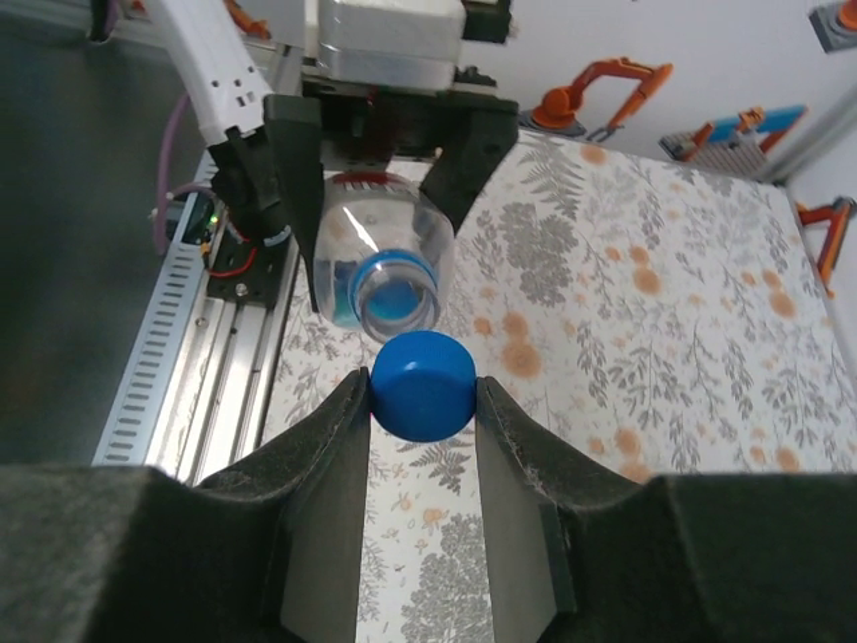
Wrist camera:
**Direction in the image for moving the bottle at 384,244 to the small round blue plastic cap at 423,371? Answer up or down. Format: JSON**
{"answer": "down"}

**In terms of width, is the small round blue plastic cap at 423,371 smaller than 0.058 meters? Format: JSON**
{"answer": true}

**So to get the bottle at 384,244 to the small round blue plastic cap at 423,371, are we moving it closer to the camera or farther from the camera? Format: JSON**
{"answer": "closer"}

